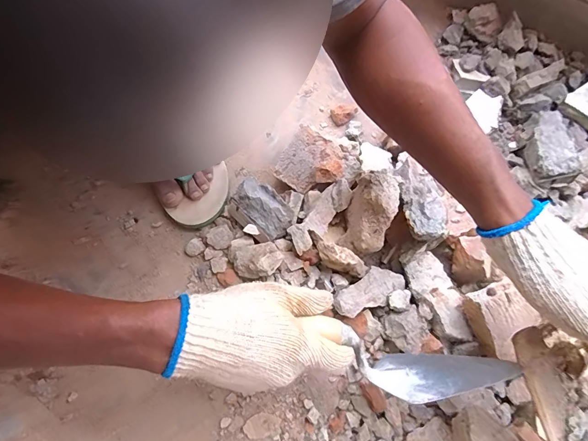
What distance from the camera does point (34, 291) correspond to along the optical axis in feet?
0.855

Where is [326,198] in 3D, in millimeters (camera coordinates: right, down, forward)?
(45, -31, 508)

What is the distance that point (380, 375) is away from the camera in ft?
1.102

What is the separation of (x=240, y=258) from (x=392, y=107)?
26.6 centimetres

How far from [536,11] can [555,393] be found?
585 millimetres

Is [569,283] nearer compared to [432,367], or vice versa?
[569,283]

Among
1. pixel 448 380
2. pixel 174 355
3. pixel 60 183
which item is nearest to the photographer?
pixel 174 355

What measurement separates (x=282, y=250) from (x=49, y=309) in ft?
0.924

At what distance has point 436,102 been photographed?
31.6 cm

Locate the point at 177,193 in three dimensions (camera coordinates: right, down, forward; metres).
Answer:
(-0.170, -0.040, 0.506)

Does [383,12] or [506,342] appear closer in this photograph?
[383,12]

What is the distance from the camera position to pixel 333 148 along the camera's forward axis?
0.536 metres

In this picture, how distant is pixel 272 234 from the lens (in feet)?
1.600

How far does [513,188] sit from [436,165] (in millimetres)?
65

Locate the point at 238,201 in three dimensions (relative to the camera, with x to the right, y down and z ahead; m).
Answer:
(-0.078, -0.027, 0.495)

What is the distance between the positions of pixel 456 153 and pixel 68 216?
50.9cm

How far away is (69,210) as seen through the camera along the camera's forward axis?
50.4cm

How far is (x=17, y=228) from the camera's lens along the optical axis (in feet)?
1.590

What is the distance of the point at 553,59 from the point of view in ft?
2.008

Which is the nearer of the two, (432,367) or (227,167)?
(432,367)

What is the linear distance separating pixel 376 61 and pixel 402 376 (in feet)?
0.969

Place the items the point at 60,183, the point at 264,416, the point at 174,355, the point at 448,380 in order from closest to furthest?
the point at 174,355 < the point at 448,380 < the point at 264,416 < the point at 60,183

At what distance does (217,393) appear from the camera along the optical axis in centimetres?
45.8
